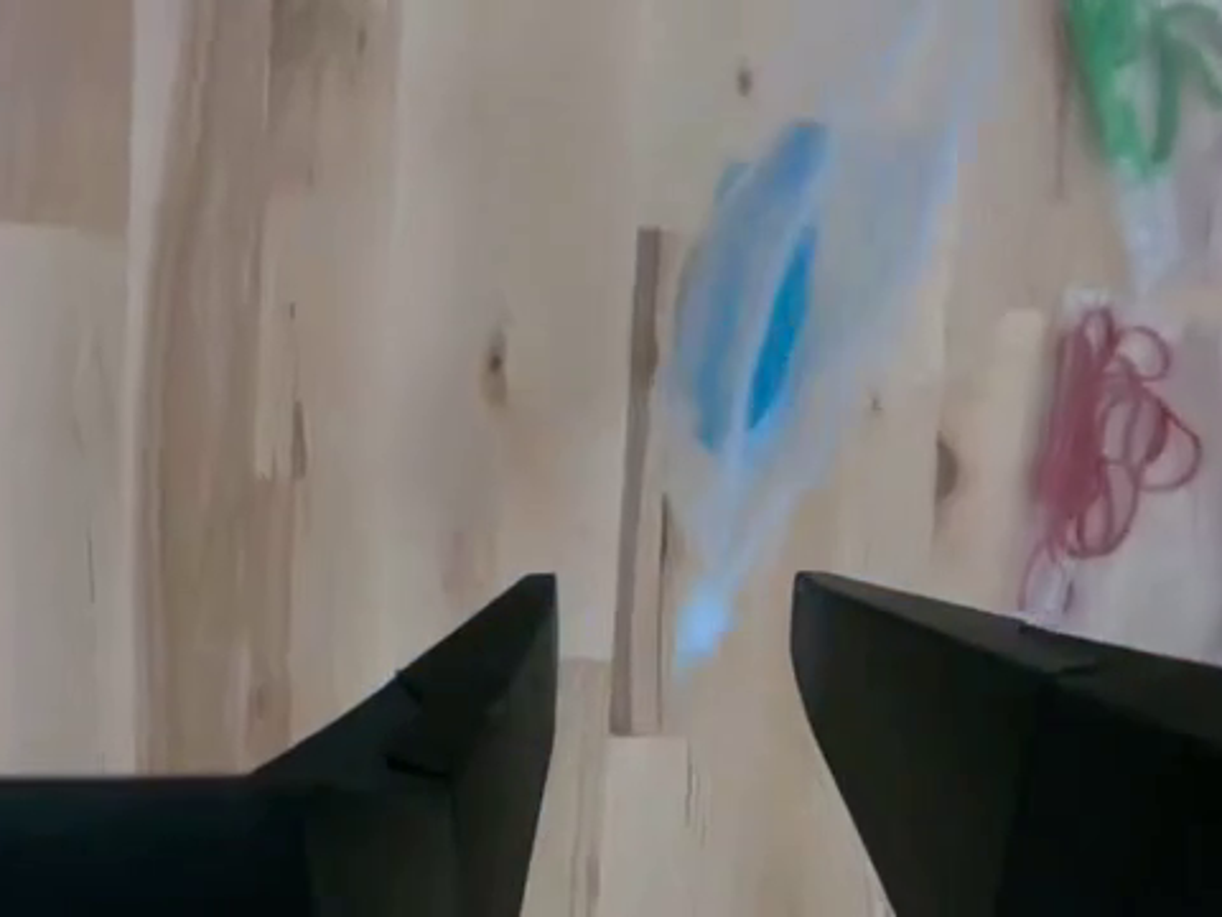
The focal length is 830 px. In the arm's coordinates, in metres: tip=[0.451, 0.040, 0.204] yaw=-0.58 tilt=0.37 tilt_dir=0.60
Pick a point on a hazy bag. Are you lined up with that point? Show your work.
Hazy bag: at (813, 245)
Spot straight below the gripper: (542, 503)
Gap right in the image ~ 0.106 m
Gap up in the image ~ 0.101 m
Image right, in the arm's axes = (cos(yaw), sin(yaw)) = (cos(-0.58), sin(-0.58)) = (0.836, -0.548)
Image up, in the arm's axes = (-sin(yaw), cos(yaw)) = (0.548, 0.836)
Move = gap right * image right + gap up * image up = 0.106 * (0.836, -0.548) + 0.101 * (0.548, 0.836) = (0.144, 0.026) m
Target = tip + move = (0.451, 0.040) + (0.144, 0.026) = (0.595, 0.066) m
Distance to move = sqrt(0.144**2 + 0.026**2) = 0.146 m
Lined up (within 0.02 m)? 0.146 >= 0.02, so no
